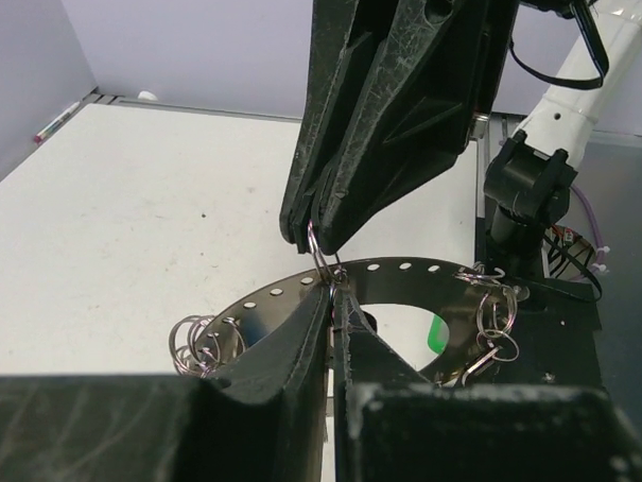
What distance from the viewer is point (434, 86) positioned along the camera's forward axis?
0.523 ft

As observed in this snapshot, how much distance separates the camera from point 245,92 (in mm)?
862

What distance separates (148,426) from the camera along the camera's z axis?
0.03 metres

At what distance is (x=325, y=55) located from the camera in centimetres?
14.6

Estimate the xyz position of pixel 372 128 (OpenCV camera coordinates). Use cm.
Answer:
(1.6, -3.3, 13.7)

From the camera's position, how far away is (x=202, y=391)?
40 millimetres

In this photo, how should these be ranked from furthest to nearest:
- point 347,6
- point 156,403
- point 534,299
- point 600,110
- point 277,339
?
1. point 534,299
2. point 600,110
3. point 347,6
4. point 277,339
5. point 156,403

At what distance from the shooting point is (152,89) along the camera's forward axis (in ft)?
3.00

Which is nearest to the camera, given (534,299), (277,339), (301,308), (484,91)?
(277,339)

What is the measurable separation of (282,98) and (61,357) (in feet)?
1.83

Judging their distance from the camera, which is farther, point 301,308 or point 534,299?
point 534,299

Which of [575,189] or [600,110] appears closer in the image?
[600,110]

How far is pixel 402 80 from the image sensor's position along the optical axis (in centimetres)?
13.5

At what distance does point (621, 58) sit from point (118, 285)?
23.06 inches

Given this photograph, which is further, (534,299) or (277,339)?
(534,299)

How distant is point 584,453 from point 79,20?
40.20 inches

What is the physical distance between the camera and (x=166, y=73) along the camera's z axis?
2.888 ft

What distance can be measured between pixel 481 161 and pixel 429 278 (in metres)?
0.59

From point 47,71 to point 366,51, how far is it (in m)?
0.87

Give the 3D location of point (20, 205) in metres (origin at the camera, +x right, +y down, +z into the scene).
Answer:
(-0.428, -0.051, 0.679)

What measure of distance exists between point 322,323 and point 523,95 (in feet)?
2.49

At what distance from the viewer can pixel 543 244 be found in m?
0.56

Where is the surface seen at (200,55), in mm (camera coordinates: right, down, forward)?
(-214, -330, 835)
